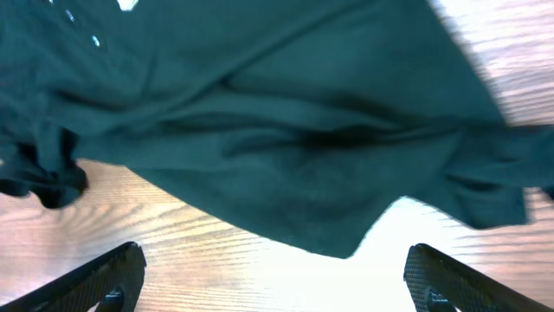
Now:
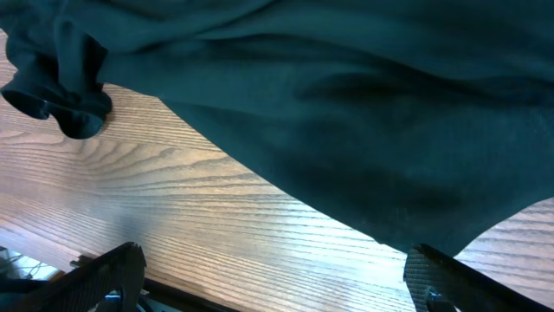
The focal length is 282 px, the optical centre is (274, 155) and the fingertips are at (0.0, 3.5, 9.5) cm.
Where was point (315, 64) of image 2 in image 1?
[236, 130]
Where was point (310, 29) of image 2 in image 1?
[229, 107]
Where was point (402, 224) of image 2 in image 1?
[315, 233]
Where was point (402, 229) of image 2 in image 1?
[316, 237]
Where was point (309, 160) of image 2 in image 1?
[245, 198]
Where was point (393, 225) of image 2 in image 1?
[310, 236]
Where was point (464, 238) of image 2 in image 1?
[357, 236]
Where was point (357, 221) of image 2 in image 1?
[286, 237]
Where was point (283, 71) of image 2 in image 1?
[213, 138]
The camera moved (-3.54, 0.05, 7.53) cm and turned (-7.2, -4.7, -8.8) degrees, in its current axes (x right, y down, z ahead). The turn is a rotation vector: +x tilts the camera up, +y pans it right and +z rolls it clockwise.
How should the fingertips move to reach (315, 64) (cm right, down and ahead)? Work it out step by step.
Same point in image 1: (236, 130)
Lens distortion: small
Without the rotation = (236, 130) rotated by (7.2, 4.7, 8.8) degrees = (266, 90)
Parallax in x = 266 − 315 = -49 px
Pixels from centre = 266 − 274 = -8 px
Depth = (focal length × move right − pixels from centre × move ahead) / parallax = (282 × (-3.54) − (-8) × 7.53) / (-49) = (-998.28 − (-60.24)) / (-49) = -938.04 / (-49) = 19.1 cm
Right of the camera = (x − centre x) × depth / focal length = (315 − 274) × 19.1 / 282 = 2.8 cm
Down from the camera = (y − centre y) × depth / focal length = (64 − 155) × 19.1 / 282 = -6.2 cm
Offset = (right, down, depth) − fingertips = (2.8, -6.2, 19.1) − (0.0, 3.5, 9.5) = (2.8, -9.7, 9.6) cm
Between the fingers? no
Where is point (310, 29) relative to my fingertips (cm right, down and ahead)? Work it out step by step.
Same point in image 1: (229, 107)
Lens distortion: small
Without the rotation = (229, 107) rotated by (7.2, 4.7, 8.8) degrees = (262, 65)
Parallax in x = 262 − 310 = -48 px
Pixels from centre = 262 − 274 = -12 px
Depth = (focal length × move right − pixels from centre × move ahead) / parallax = (282 × (-3.54) − (-12) × 7.53) / (-48) = (-998.28 − (-90.36)) / (-48) = -907.92 / (-48) = 18.9 cm
Right of the camera = (x − centre x) × depth / focal length = (310 − 274) × 18.9 / 282 = 2.4 cm
Down from the camera = (y − centre y) × depth / focal length = (29 − 155) × 18.9 / 282 = -8.4 cm
Offset = (right, down, depth) − fingertips = (2.4, -8.4, 18.9) − (0.0, 3.5, 9.5) = (2.4, -11.9, 9.4) cm
Between the fingers? no
